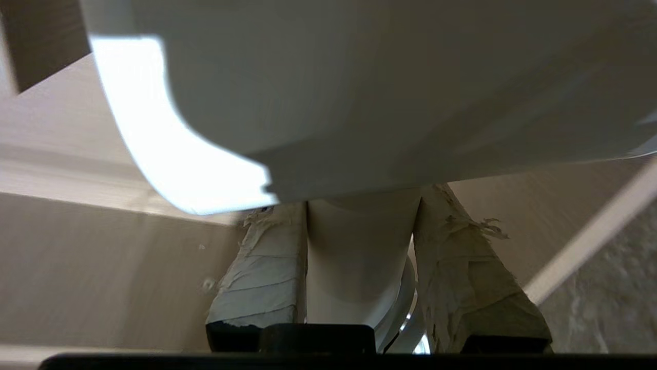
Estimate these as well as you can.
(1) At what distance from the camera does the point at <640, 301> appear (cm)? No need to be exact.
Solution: About 20cm.
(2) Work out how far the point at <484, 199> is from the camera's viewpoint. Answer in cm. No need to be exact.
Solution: 20cm.
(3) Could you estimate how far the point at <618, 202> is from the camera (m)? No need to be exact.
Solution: I'd estimate 0.12m.
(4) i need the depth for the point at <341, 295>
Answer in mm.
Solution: Roughly 121mm from the viewpoint.
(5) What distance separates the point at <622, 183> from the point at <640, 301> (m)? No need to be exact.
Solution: About 0.14m, straight-line.
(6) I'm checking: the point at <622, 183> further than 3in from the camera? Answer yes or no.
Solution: yes
